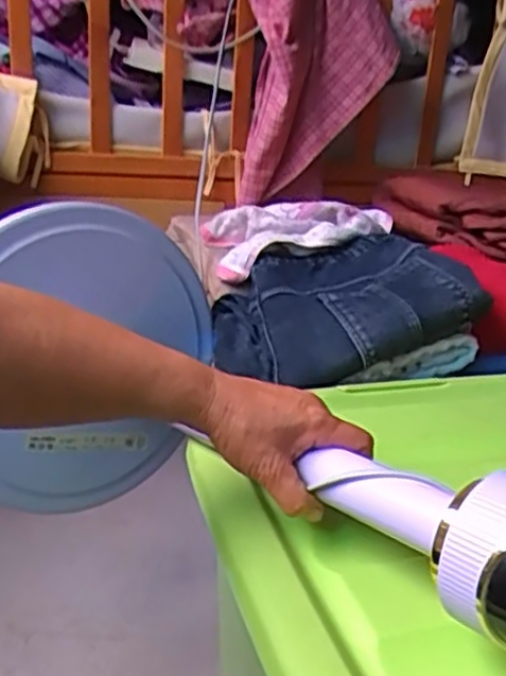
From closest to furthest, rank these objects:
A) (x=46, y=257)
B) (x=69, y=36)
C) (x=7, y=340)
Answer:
(x=7, y=340) < (x=46, y=257) < (x=69, y=36)

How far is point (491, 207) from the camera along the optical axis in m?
1.001

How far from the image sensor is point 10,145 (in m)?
1.036

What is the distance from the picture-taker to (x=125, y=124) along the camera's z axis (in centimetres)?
109.7

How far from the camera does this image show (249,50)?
1033 mm

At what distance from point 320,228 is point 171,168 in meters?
0.281

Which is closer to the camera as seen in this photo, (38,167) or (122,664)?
(122,664)

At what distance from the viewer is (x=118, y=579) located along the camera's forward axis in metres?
1.015

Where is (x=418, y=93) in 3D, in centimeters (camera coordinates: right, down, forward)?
(25.3, -37.3, 111.7)

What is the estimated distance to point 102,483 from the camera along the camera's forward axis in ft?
2.770

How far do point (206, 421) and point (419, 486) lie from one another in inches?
5.65

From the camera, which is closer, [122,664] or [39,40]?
[122,664]

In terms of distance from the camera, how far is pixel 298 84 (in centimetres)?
102.5

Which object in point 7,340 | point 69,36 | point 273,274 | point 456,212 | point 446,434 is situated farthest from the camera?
point 69,36

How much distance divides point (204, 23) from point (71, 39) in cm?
21.3

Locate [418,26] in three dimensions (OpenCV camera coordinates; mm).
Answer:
(241, -454, 1066)

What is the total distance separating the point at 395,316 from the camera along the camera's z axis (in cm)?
78.7

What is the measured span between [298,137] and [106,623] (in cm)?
70.5

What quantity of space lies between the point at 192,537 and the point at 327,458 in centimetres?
64.1

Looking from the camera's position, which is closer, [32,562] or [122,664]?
[122,664]

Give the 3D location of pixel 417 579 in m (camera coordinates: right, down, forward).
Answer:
(0.110, 0.161, 0.488)

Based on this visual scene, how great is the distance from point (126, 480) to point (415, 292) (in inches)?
15.70

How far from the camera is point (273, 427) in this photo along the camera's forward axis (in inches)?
19.39
